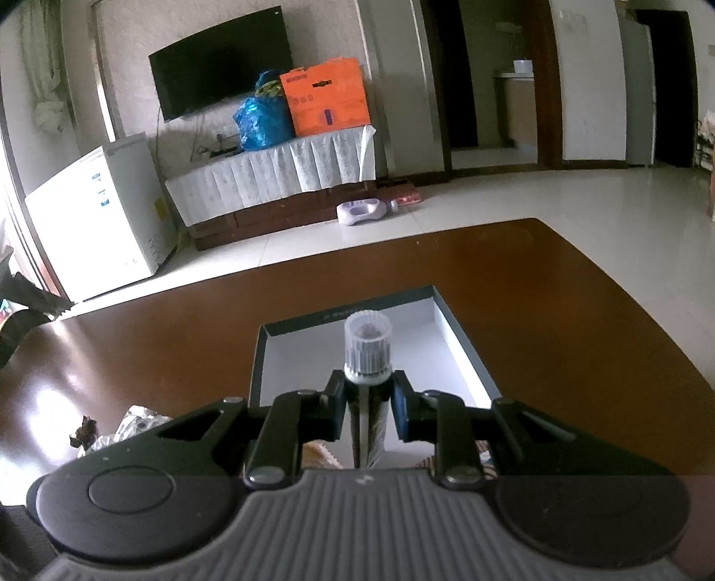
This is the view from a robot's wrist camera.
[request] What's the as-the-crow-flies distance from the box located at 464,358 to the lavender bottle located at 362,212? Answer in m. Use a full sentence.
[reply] The distance separating the box located at 464,358 and the lavender bottle located at 362,212 is roughly 1.63 metres.
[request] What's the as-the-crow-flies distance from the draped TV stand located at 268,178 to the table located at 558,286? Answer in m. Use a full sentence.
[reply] The distance separating the draped TV stand located at 268,178 and the table located at 558,286 is roughly 1.75 metres.
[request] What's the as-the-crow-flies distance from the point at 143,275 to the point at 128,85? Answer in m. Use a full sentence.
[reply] The distance separating the point at 143,275 and the point at 128,85 is roughly 1.47 metres.
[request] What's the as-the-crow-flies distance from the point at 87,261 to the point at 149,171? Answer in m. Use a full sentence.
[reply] The distance separating the point at 87,261 and the point at 149,171 is roughly 0.75 metres.
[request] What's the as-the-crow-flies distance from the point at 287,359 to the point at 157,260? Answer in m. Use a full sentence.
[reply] The distance separating the point at 287,359 and the point at 157,260 is roughly 2.02 metres.
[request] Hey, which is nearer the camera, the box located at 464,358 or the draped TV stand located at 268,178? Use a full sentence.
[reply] Of the box located at 464,358 and the draped TV stand located at 268,178, the shallower in depth is the box.
